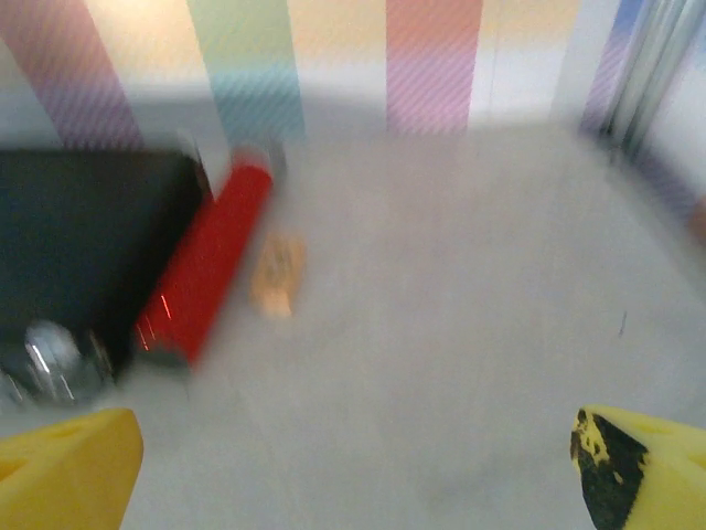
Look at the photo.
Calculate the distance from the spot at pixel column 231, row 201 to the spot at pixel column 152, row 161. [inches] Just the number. 2.7
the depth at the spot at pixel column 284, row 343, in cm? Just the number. 28.8
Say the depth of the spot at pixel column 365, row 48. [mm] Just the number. 410
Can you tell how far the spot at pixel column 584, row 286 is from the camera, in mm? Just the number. 305
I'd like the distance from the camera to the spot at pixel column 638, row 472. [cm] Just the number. 7.3
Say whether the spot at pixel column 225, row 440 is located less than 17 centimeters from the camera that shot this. no
